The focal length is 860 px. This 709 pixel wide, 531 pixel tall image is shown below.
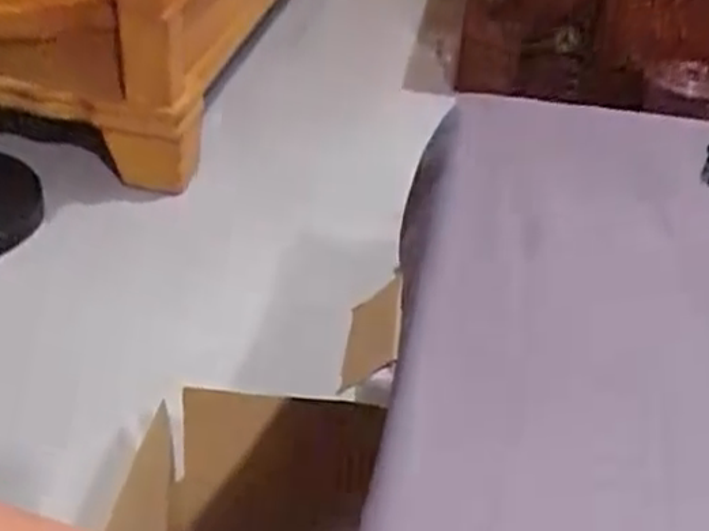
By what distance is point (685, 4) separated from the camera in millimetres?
2324

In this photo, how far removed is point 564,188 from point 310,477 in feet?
1.272

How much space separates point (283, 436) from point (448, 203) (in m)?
0.316

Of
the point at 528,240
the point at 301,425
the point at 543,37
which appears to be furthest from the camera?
the point at 543,37

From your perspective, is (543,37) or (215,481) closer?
(215,481)

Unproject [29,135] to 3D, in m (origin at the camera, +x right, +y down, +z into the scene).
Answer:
(-0.652, -0.257, 1.783)

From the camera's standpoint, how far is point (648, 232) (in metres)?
0.898

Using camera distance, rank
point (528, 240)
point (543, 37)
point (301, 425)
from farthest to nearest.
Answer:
point (543, 37) > point (528, 240) > point (301, 425)

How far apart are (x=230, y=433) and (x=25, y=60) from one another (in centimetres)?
110.3

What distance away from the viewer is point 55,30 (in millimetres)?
1592

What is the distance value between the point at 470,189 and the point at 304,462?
33.6 cm

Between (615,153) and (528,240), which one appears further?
(528,240)

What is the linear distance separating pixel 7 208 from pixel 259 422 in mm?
938

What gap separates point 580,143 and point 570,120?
2.5cm

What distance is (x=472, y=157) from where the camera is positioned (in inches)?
34.96

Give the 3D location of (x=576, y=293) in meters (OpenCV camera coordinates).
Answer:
(0.256, 0.034, 0.988)

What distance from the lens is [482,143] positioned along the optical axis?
0.875 metres

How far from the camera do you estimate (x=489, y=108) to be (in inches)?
34.81

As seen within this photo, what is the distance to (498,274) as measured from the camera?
1.007 meters

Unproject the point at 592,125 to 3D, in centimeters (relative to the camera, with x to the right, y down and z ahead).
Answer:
(23.5, -13.6, 85.3)

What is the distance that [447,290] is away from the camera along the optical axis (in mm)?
1043

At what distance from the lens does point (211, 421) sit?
2.753ft
